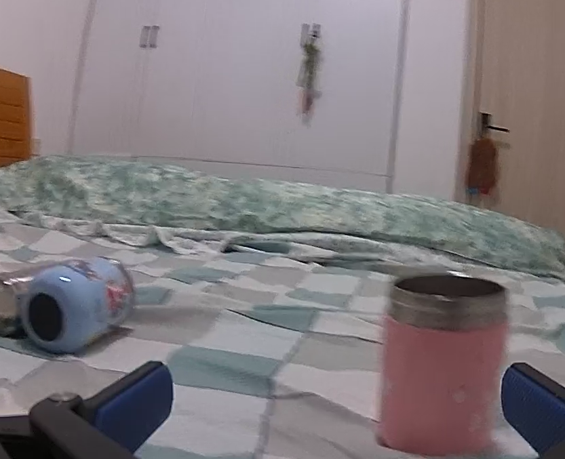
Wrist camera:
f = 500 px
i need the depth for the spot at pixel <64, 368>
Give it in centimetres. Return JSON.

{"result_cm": 38.8}

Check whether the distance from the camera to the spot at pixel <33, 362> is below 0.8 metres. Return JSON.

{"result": true}

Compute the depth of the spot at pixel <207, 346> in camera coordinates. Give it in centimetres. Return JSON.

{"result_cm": 50.1}

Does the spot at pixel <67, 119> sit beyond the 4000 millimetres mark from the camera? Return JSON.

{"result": false}

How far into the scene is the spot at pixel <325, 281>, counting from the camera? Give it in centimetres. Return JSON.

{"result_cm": 89.2}

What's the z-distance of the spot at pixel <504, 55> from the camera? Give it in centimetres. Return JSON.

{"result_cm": 213.2}

